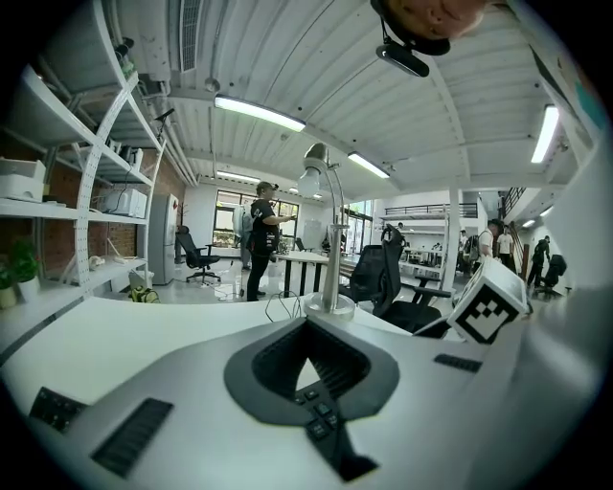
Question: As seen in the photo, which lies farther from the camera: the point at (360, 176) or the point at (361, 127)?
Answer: the point at (360, 176)

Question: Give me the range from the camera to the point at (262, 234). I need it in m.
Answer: 1.71 m

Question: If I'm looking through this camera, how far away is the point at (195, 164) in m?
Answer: 3.20 m

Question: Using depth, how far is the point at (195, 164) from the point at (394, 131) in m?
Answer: 4.84 m

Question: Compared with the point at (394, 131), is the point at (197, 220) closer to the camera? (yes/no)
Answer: no

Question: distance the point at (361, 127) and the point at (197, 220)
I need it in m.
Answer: 5.24 m

